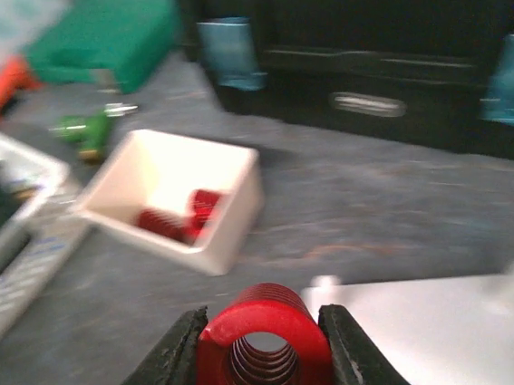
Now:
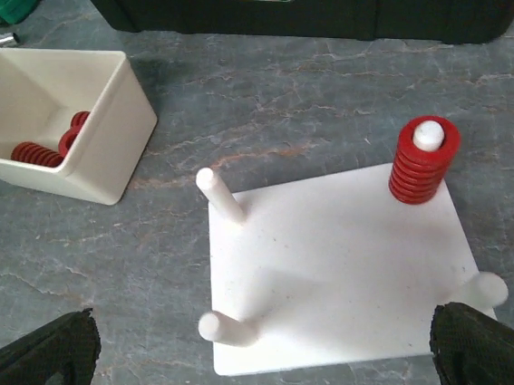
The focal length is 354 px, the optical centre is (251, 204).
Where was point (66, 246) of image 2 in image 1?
[176, 307]
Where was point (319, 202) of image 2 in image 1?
[416, 305]
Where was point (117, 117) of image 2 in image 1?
[237, 204]
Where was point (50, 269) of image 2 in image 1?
[161, 327]
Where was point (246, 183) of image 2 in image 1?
[342, 274]
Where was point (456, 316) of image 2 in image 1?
on the gripper
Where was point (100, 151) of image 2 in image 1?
[222, 233]
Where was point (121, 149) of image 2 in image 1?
[234, 230]
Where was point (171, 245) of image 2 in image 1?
hidden
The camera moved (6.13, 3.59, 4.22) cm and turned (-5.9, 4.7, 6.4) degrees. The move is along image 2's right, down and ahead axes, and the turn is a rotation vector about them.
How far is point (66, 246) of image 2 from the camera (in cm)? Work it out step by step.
In image 1: (176, 307)
Lens distortion: small
Without the rotation = (176, 307) rotated by (5.9, -4.7, -6.4) degrees = (157, 279)
Parallax in x = 157 - 66 = 91 px
Pixels from centre = 157 - 251 = -94 px
Depth = (focal length * move right - pixels from centre * move ahead) / parallax = (354 * 6.13 - (-94) * 4.22) / 91 = (2170.02 - (-396.68)) / 91 = 2566.7 / 91 = 28.2 cm
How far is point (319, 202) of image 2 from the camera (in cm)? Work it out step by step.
In image 1: (416, 305)
Lens distortion: small
Without the rotation = (416, 305) rotated by (5.9, -4.7, -6.4) degrees = (387, 248)
Parallax in x = 387 - 319 = 68 px
Pixels from centre = 387 - 251 = 136 px
Depth = (focal length * move right - pixels from centre * move ahead) / parallax = (354 * 6.13 - 136 * 4.22) / 68 = (2170.02 - 573.92) / 68 = 1596.1 / 68 = 23.5 cm
